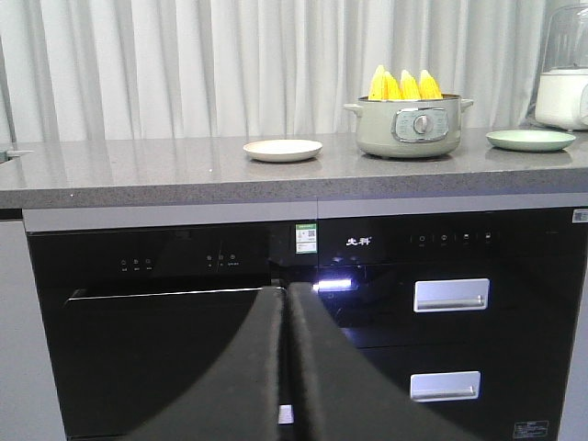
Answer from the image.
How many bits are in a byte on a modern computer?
Eight

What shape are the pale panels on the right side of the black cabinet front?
Rectangular

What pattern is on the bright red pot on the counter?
The pot isn't red; it's a pale grey-green.

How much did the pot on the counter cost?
The photo can't tell me that.

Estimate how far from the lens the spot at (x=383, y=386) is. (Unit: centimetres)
7.4 cm.

